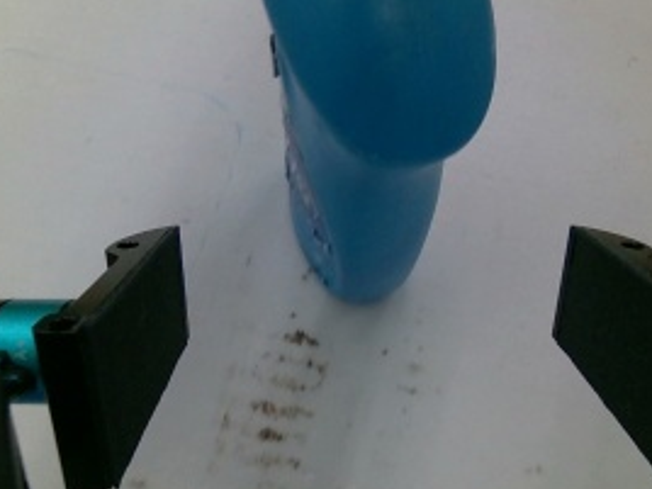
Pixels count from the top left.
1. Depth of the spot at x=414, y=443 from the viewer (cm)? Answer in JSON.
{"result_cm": 23.6}
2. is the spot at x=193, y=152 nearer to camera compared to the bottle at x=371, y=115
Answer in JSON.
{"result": false}
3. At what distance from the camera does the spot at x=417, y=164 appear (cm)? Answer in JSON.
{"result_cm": 13.0}
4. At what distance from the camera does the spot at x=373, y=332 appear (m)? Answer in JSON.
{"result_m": 0.253}
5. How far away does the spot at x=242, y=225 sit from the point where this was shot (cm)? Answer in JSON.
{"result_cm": 27.1}
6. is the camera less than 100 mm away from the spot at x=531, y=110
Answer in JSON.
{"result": false}
